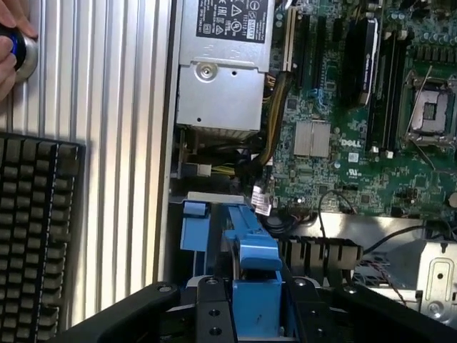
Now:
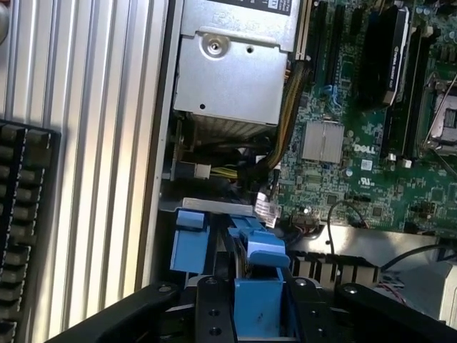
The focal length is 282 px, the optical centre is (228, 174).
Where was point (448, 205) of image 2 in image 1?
[431, 190]
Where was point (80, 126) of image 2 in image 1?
[101, 139]
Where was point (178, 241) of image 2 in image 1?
[186, 226]
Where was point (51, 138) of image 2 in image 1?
[78, 150]
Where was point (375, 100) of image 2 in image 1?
[353, 101]
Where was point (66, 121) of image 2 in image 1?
[89, 136]
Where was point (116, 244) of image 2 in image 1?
[136, 237]
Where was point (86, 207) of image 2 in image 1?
[109, 206]
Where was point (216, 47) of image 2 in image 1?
[207, 72]
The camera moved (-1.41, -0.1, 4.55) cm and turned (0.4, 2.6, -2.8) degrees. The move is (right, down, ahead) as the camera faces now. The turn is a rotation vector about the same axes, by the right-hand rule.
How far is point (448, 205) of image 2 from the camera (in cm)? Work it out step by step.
Same point in image 1: (431, 190)
Lens distortion: small
Corrected for the turn = (431, 190) rotated by (-0.4, -2.6, 2.8) degrees = (411, 201)
Disparity in x = 411 - 448 = -37 px
Pixels from centre = 411 - 228 = 183 px
Depth = (focal length × move right - pixels from centre × move ahead) / disparity = (282 × (-1.41) - 183 × 4.55) / (-37) = (-397.62 - 832.65) / (-37) = -1230.27 / (-37) = 33.3 cm
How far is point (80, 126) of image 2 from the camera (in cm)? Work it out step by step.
Same point in image 1: (101, 139)
Lens distortion: small
Corrected for the turn = (101, 139) rotated by (-0.4, -2.6, 2.8) degrees = (87, 134)
Disparity in y = 134 - 126 = 8 px, too small to triangulate
Estimated depth ≈ 31.8 cm
